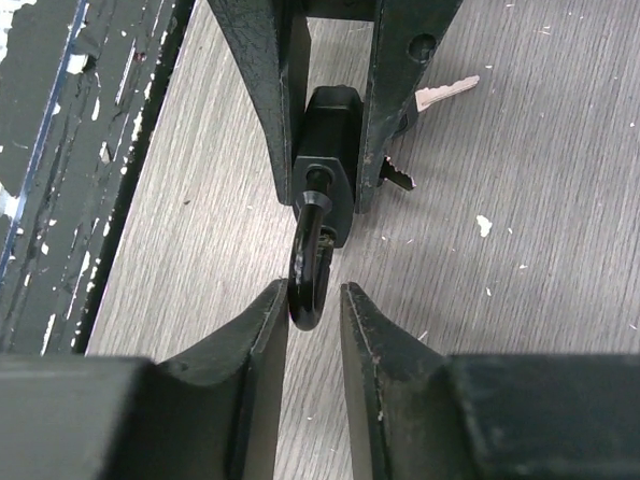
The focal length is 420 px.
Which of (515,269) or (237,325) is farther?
(515,269)

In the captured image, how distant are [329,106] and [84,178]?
0.164 meters

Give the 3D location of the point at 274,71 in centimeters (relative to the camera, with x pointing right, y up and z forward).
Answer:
(-1.4, 5.3, 13.2)

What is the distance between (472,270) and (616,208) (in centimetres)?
7.4

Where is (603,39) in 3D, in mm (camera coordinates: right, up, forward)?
(142, 101, 209)

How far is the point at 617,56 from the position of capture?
8.18 inches

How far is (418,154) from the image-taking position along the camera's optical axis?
219mm

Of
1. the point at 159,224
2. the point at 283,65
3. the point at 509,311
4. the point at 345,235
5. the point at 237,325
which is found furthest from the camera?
the point at 159,224

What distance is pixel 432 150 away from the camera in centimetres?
21.9

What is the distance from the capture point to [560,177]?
20.7 centimetres

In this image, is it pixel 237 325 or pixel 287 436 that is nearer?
pixel 237 325

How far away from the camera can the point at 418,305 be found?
0.700 ft

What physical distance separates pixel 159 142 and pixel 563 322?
235 mm

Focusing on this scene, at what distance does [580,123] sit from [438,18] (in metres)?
0.140

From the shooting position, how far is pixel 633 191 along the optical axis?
7.94 inches

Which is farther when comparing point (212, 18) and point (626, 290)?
point (212, 18)

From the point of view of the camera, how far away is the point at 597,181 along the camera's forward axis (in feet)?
0.671

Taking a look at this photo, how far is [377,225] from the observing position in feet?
0.722

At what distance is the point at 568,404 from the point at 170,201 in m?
0.234

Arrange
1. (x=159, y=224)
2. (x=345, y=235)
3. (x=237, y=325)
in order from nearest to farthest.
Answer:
(x=237, y=325) < (x=345, y=235) < (x=159, y=224)

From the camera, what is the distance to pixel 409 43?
11.8cm

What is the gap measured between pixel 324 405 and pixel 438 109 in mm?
164

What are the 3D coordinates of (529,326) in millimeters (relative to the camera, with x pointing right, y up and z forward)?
(102, -42, 204)
